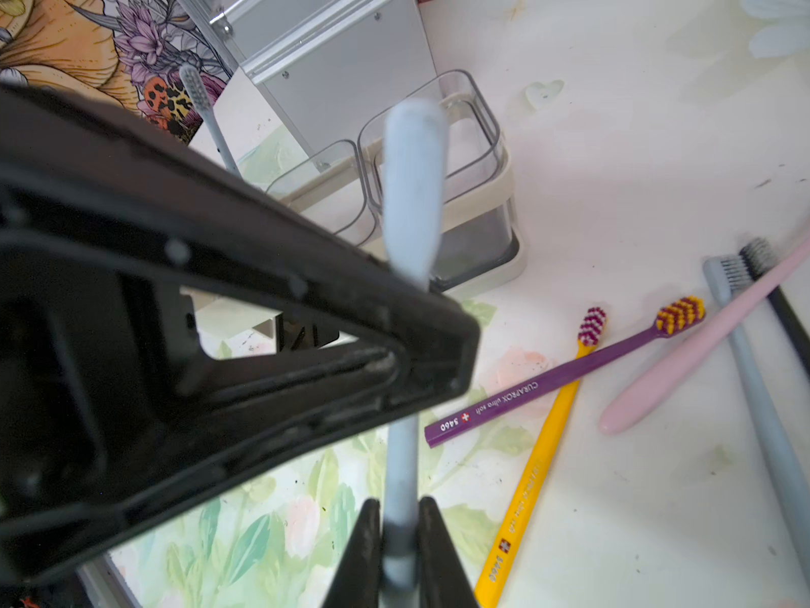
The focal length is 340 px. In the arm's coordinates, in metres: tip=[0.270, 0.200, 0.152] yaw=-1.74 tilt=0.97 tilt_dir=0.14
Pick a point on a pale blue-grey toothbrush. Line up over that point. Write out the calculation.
Pale blue-grey toothbrush: at (398, 472)
Going straight down, the gripper lands at: (493, 501)
Error right in the image ≈ 0.008 m, ignoring height (the point only appears left of the landing spot because of the viewpoint)
Error up in the image ≈ 0.008 m
Image right, in the arm's axes = (cos(yaw), sin(yaw)) = (cos(-1.74), sin(-1.74)) = (-0.168, -0.986)
Image up, in the arm's axes = (-sin(yaw), cos(yaw)) = (0.986, -0.168)
Move = error right · image right + error up · image up = 0.008 · (-0.168, -0.986) + 0.008 · (0.986, -0.168) = (0.007, -0.009) m
Goal = tip + move = (0.270, 0.200) + (0.007, -0.009) = (0.277, 0.191) m
Length of the move = √(0.007² + (-0.009)²) = 0.011 m
Lined up before the move (within 0.02 m)? 0.011 < 0.02, so yes
